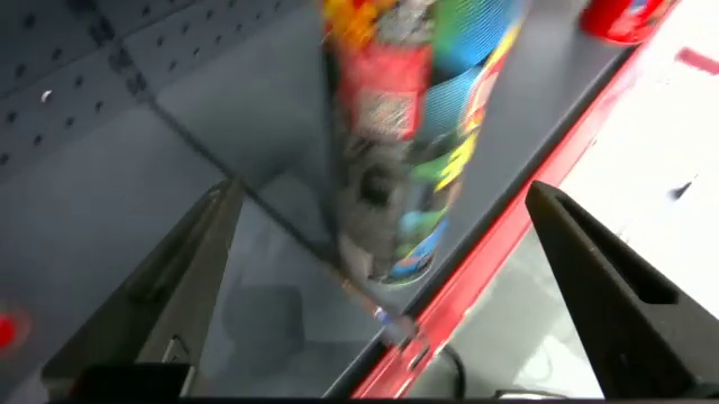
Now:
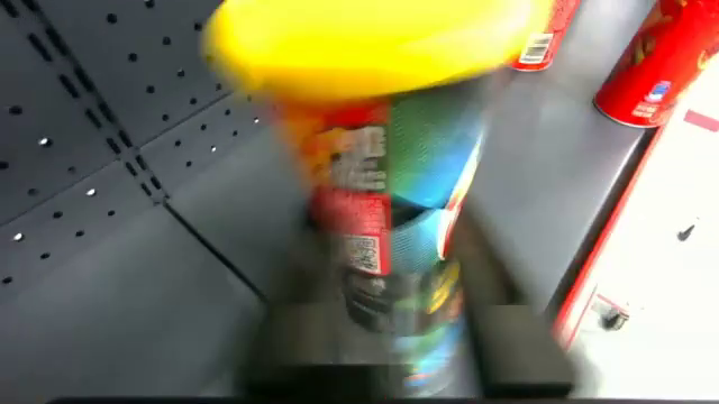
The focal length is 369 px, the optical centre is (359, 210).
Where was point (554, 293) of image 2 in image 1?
[510, 187]
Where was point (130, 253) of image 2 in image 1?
[117, 144]
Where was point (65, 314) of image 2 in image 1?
[58, 193]
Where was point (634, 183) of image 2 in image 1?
[604, 97]
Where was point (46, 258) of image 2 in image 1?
[38, 144]
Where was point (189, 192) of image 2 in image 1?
[173, 93]
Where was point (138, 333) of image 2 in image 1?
[124, 210]
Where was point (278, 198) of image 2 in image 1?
[258, 100]
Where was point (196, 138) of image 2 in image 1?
[178, 38]
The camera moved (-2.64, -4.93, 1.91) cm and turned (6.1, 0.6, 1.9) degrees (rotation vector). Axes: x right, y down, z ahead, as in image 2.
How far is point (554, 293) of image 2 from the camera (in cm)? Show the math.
Match in image 1: (510, 187)
Lens distortion: small
Corrected for the turn = (510, 187) rotated by (-6.1, -0.6, -1.9) degrees = (505, 221)
Disparity in y = 221 - 293 = -72 px
Pixels from centre = 221 - 210 = 11 px
Depth = (focal length * move down - pixels from centre * move ahead) / disparity = (369 * (-4.93) - 11 * 1.91) / (-72) = (-1819.17 - 21.01) / (-72) = -1840.18 / (-72) = 25.6 cm
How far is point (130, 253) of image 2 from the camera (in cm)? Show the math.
Match in image 1: (117, 144)
Lens distortion: small
Corrected for the turn = (117, 144) rotated by (-6.1, -0.6, -1.9) degrees = (113, 192)
Disparity in y = 192 - 253 = -61 px
Pixels from centre = 192 - 210 = -18 px
Depth = (focal length * move down - pixels from centre * move ahead) / disparity = (369 * (-4.93) - (-18) * 1.91) / (-61) = (-1819.17 - (-34.38)) / (-61) = -1784.79 / (-61) = 29.3 cm
